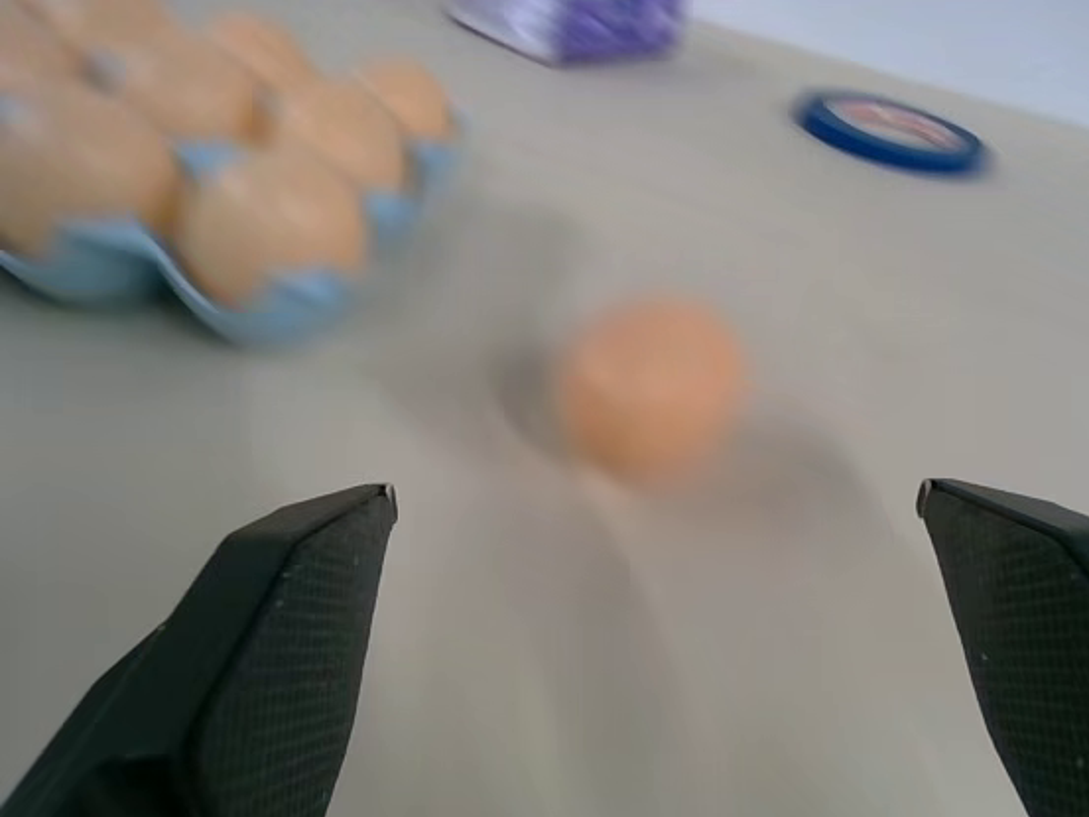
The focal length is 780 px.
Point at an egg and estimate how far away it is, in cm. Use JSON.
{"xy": [278, 215], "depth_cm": 17.8}
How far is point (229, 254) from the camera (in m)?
0.177
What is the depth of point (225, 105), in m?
0.205
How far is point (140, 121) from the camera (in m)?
0.179
